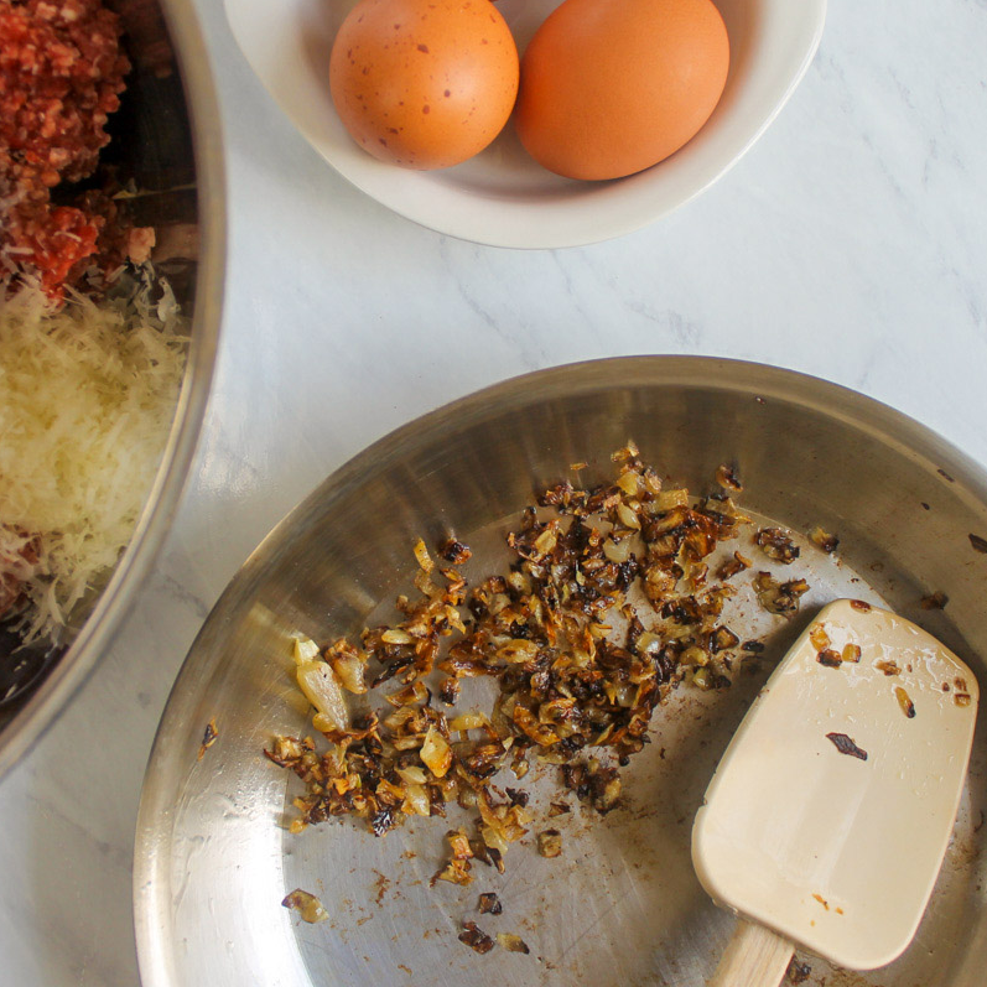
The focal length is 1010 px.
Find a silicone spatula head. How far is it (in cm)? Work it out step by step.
Position in the image: (842, 788)
Edge pixels: (774, 981), (897, 616)
Span in pixels = sqrt((897 - 774)**2 + (981 - 616)**2) = 385 px
Physical span ~ 8.8 cm
Depth = focal length * physical span / span in pixels = 1010 * 8.8 / 385 = 23.1 cm
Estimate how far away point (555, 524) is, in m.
0.242
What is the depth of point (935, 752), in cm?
23.2
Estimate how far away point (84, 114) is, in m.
0.205
